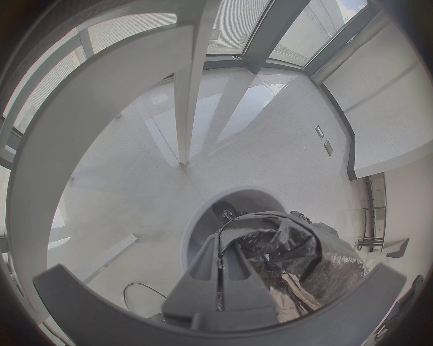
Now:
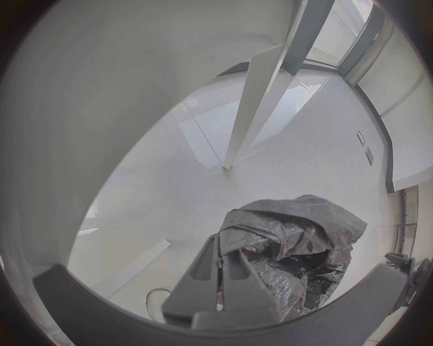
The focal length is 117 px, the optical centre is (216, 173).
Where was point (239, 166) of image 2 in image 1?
[195, 162]
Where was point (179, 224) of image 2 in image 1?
[143, 219]
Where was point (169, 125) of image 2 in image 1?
[130, 125]
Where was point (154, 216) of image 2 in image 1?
[119, 213]
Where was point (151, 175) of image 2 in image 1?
[114, 175]
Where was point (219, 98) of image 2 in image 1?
hidden
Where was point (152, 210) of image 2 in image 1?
[117, 208]
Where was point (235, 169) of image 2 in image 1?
[191, 164]
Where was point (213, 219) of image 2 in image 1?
[173, 211]
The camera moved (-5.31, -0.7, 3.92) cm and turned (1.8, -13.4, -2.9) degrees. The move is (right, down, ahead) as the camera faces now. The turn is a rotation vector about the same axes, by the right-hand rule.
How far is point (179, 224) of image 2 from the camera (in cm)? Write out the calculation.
Match in image 1: (143, 219)
Lens distortion: too large to triangulate
Depth ≈ 34.0 cm
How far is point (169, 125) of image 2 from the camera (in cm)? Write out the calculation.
Match in image 1: (130, 125)
Lens distortion: too large to triangulate
Depth ≈ 42.2 cm
